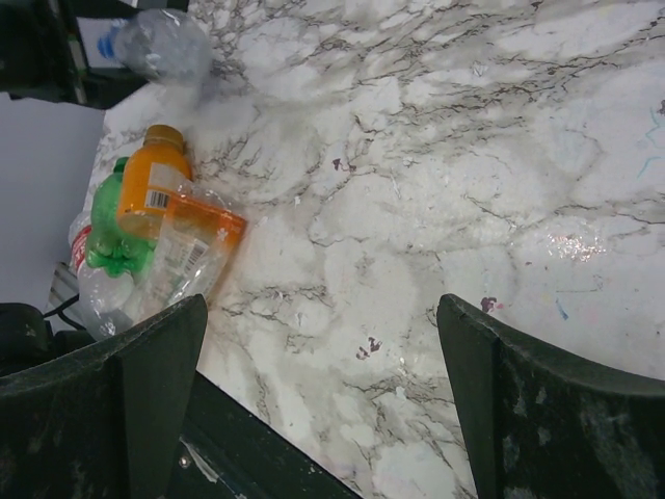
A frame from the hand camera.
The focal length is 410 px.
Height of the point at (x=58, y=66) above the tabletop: 14.7 centimetres
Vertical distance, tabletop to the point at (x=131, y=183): 6.1 centimetres
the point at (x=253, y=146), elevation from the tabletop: 0.0 centimetres
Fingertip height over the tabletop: 11.3 centimetres
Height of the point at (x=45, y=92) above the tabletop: 14.8 centimetres
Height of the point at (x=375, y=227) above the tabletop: 0.0 centimetres
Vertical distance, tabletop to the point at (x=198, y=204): 3.3 centimetres
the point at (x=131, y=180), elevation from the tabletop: 6.1 centimetres
